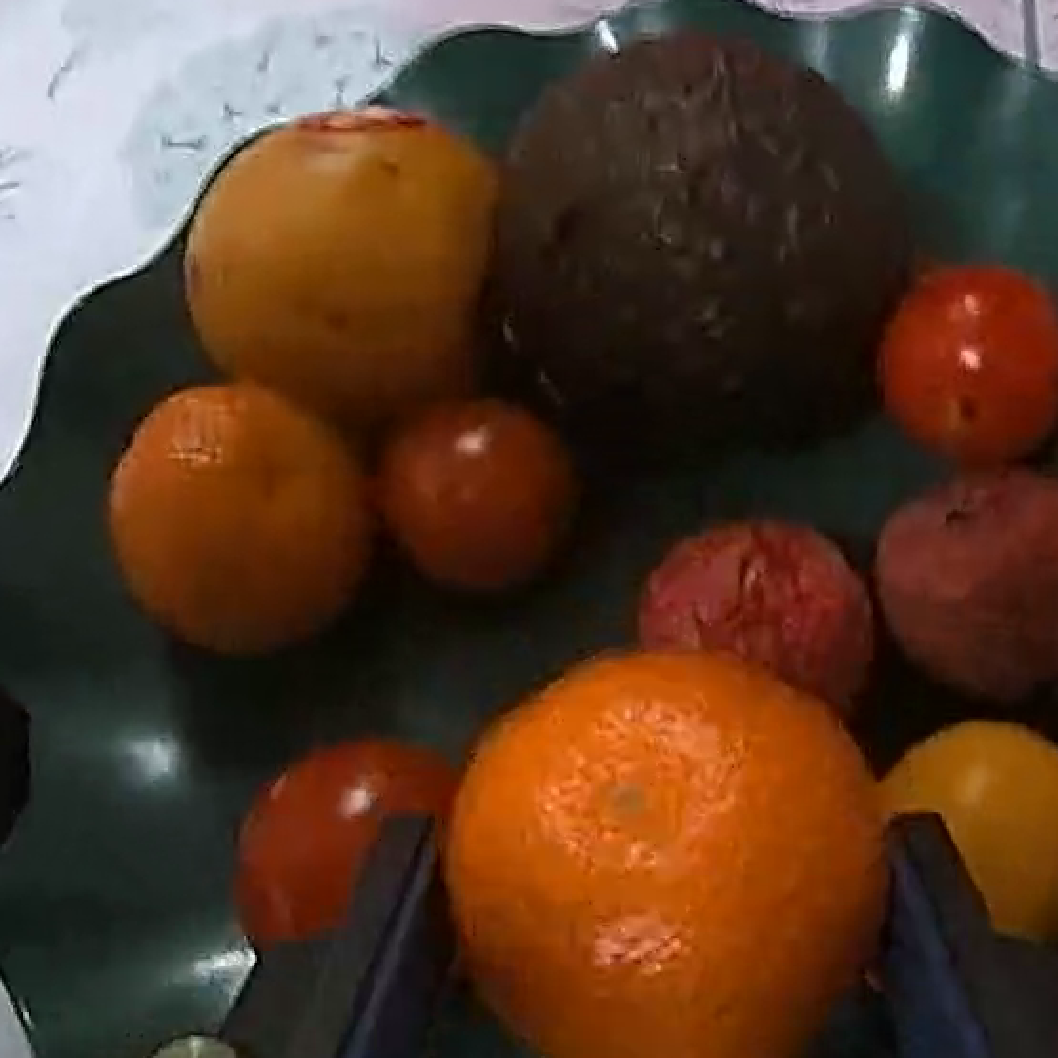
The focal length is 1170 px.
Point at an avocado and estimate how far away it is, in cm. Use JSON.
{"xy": [694, 239], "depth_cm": 14.6}
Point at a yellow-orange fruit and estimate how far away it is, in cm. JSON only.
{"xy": [332, 267], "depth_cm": 15.6}
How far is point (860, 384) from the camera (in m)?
0.162
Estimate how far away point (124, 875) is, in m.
0.148
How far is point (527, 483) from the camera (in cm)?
16.3
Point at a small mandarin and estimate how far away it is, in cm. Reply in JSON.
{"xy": [237, 515], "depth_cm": 15.3}
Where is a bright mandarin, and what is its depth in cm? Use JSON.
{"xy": [666, 868], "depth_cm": 10.0}
